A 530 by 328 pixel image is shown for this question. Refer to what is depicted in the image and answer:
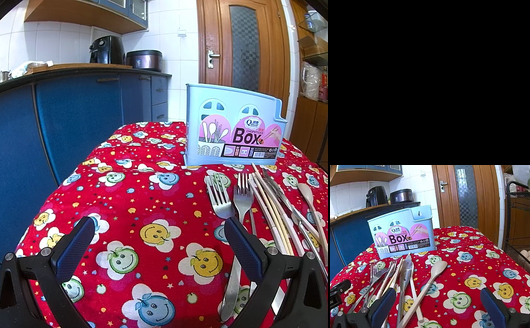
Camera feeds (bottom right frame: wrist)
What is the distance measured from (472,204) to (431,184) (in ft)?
2.138

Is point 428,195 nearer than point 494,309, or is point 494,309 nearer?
point 494,309

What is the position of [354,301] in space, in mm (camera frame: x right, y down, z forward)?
(-159, 105, 143)

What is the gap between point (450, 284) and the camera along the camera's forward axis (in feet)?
0.524

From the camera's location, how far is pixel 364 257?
37.1 cm

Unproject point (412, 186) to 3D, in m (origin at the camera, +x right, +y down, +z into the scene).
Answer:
(-0.282, -0.938, 1.382)

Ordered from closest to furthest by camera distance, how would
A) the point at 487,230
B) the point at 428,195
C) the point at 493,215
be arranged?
1. the point at 493,215
2. the point at 487,230
3. the point at 428,195

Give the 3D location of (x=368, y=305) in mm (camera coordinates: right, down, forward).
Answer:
(-113, 101, 136)

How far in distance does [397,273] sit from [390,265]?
5.7 centimetres

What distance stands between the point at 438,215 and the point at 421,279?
4.463ft

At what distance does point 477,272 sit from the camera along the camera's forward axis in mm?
170

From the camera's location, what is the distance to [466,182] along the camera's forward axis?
1117 millimetres

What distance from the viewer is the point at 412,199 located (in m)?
1.329

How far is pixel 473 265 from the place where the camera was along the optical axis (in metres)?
0.192

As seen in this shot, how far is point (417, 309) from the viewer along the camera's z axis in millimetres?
120

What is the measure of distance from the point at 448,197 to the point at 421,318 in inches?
56.62

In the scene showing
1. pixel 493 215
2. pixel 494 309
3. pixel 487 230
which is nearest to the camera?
pixel 494 309

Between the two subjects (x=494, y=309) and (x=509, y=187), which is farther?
(x=509, y=187)

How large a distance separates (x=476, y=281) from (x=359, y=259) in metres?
0.442

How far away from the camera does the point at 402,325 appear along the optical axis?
9.4 cm

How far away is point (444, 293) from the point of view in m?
0.141

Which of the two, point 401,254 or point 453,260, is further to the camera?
point 401,254

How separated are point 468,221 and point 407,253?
126.3 cm
